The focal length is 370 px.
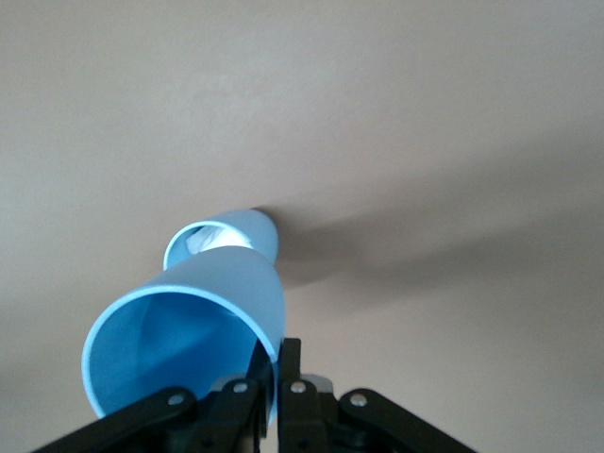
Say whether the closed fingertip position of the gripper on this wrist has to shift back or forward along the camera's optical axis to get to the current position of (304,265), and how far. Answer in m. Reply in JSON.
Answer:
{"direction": "forward", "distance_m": 0.211}

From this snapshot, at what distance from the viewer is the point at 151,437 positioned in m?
0.099

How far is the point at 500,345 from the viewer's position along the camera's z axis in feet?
1.202

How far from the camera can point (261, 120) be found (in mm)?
344

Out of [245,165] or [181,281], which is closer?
[181,281]

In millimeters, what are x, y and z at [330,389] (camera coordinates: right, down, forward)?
(10, 58, 131)

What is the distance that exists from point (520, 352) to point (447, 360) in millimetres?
71

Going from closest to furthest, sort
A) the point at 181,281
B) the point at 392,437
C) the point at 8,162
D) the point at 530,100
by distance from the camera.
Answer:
the point at 392,437 < the point at 181,281 < the point at 530,100 < the point at 8,162

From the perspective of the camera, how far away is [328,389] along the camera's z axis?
0.130 meters

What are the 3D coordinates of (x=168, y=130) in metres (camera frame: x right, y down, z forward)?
(-0.134, -0.096, 0.360)

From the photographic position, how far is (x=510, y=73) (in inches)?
12.01

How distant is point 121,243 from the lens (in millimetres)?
399

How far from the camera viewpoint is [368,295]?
1.224 ft

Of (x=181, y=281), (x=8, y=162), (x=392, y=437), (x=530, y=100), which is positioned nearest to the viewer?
(x=392, y=437)

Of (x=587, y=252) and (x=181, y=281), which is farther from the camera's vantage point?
(x=587, y=252)

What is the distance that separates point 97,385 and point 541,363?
396 mm

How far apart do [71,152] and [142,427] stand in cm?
37.3

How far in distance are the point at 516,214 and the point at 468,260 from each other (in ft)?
0.196

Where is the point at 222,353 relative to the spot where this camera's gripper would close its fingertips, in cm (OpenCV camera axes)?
(-3.5, 1.0, 3.8)

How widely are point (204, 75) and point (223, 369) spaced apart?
0.269 metres

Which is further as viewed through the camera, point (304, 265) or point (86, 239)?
point (86, 239)

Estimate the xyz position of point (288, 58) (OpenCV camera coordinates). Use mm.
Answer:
(-14, -153, 327)

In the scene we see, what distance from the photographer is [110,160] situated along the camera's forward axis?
0.377 meters

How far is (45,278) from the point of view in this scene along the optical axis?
1.396ft

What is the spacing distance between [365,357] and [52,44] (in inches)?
17.64

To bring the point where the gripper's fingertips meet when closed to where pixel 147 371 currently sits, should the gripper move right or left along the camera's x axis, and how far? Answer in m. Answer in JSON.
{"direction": "left", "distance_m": 0.065}

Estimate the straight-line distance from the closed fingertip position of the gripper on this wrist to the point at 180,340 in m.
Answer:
0.068
